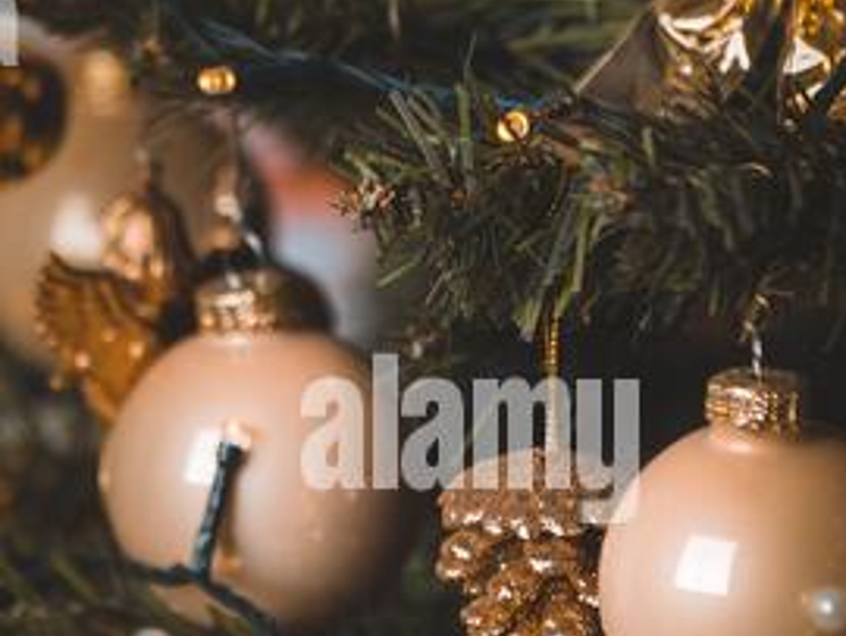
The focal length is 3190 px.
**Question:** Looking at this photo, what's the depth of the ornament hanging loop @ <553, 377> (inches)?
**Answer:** Depth: 23.1 inches.

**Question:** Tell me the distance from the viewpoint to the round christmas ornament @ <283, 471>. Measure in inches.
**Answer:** The camera is 24.7 inches from the round christmas ornament @ <283, 471>.

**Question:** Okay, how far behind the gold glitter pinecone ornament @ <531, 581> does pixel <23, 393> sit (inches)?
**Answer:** Pixel <23, 393> is 10.9 inches farther back.

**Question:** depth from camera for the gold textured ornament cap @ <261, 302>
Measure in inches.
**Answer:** I'd say 25.5 inches.

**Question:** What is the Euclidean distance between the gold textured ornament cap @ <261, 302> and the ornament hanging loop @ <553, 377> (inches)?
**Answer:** The distance is about 3.4 inches.

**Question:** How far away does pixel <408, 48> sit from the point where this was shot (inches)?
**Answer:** Around 26.5 inches.

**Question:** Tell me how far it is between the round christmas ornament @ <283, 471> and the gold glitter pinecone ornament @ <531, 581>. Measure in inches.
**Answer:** They're about 2.6 inches apart.

